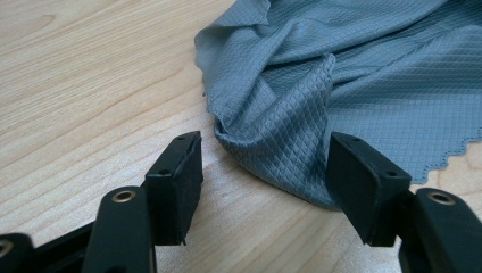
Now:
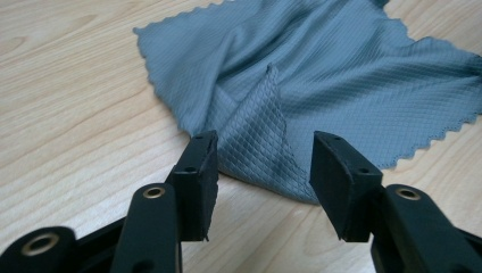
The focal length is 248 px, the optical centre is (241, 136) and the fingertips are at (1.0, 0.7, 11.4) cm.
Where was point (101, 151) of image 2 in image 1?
[137, 136]
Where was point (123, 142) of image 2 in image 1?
[160, 127]
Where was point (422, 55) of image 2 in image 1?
out of view
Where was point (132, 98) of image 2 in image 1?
[168, 79]
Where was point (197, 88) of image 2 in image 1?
[238, 75]
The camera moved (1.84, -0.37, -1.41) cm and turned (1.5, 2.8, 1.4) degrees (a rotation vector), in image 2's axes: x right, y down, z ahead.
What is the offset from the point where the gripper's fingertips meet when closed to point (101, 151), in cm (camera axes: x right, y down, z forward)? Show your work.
In image 1: (137, 136)
Lens distortion: small
Corrected for the turn = (137, 136) rotated by (-1.5, -2.8, -1.4) degrees = (122, 145)
Shift in x = 122 - 101 = 21 px
Pixels from centre = 122 - 241 = -119 px
Depth = (focal length · move right - pixels from centre · move ahead) / shift = (248 · 1.84 - (-119) · (-1.41)) / 21 = (456.32 - 167.79) / 21 = 288.53 / 21 = 13.7 cm
Right of the camera = (x - centre x) · depth / focal length = (101 - 241) · 13.7 / 248 = -7.7 cm
Down from the camera = (y - centre y) · depth / focal length = (151 - 136) · 13.7 / 248 = 0.8 cm
Offset = (right, down, depth) - fingertips = (-7.7, 0.8, 13.7) - (1.0, 0.7, 11.4) = (-8.7, 0.1, 2.3) cm
Is that point where the fingertips would close? no
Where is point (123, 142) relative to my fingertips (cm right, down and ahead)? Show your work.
In image 1: (160, 127)
Lens distortion: small
Corrected for the turn = (160, 127) rotated by (-1.5, -2.8, -1.4) degrees = (146, 136)
Shift in x = 146 - 123 = 23 px
Pixels from centre = 146 - 241 = -95 px
Depth = (focal length · move right - pixels from centre · move ahead) / shift = (248 · 1.84 - (-95) · (-1.41)) / 23 = (456.32 - 133.95) / 23 = 322.37 / 23 = 14.0 cm
Right of the camera = (x - centre x) · depth / focal length = (123 - 241) · 14.0 / 248 = -6.7 cm
Down from the camera = (y - centre y) · depth / focal length = (142 - 136) · 14.0 / 248 = 0.3 cm
Offset = (right, down, depth) - fingertips = (-6.7, 0.3, 14.0) - (1.0, 0.7, 11.4) = (-7.7, -0.4, 2.6) cm
Is that point where the fingertips would close? no
